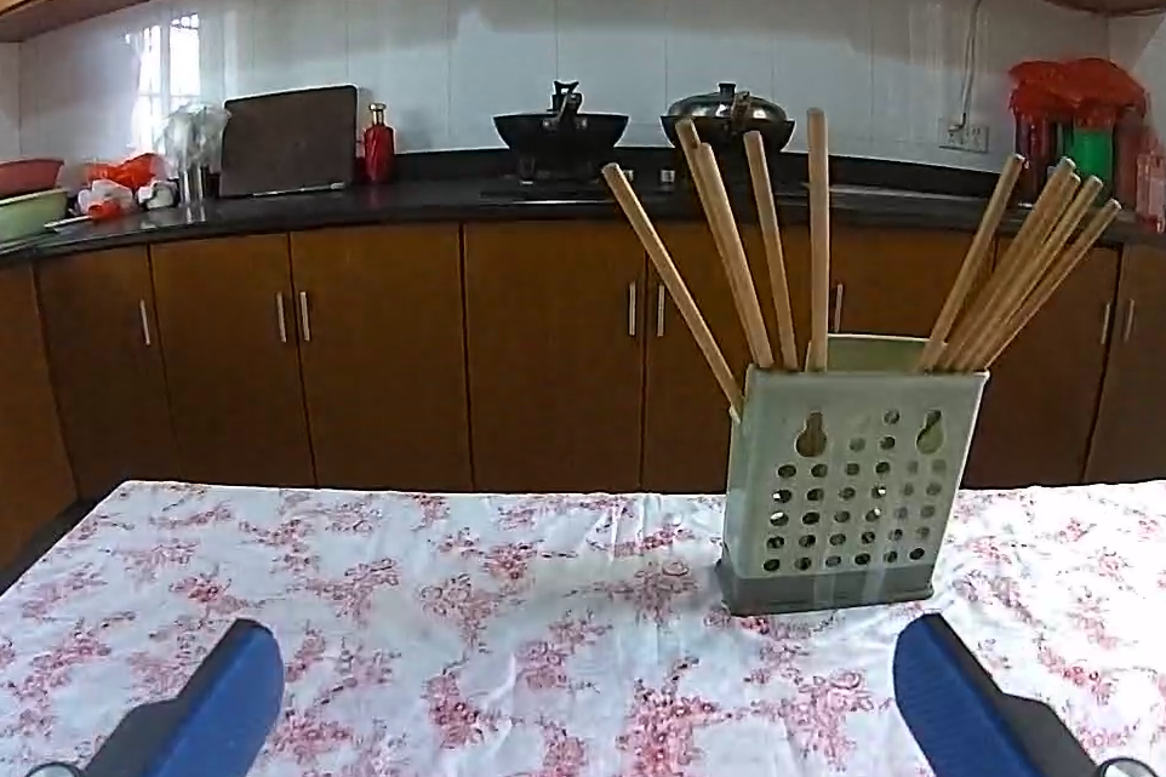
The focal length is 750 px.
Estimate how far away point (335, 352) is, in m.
1.49
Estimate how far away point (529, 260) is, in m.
1.42
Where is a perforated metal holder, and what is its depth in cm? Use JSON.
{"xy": [834, 525], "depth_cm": 36.8}
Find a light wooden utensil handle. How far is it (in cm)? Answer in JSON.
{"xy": [961, 295], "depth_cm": 31.1}
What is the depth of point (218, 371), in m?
1.50
